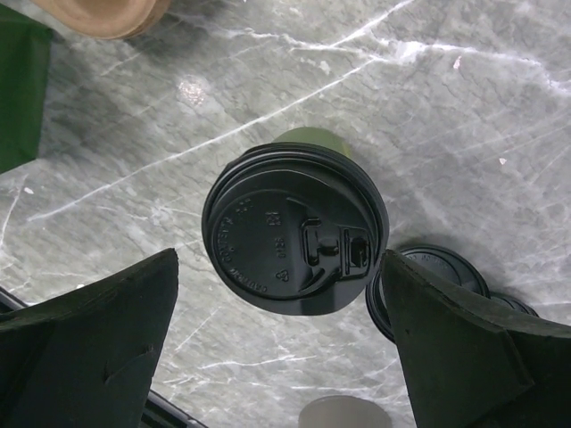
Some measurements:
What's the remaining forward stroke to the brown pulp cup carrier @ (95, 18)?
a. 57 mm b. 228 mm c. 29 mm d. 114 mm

d

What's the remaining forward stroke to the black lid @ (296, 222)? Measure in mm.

14 mm.

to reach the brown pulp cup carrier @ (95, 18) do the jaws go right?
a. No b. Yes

a

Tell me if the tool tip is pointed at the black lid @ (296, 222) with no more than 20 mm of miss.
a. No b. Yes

b

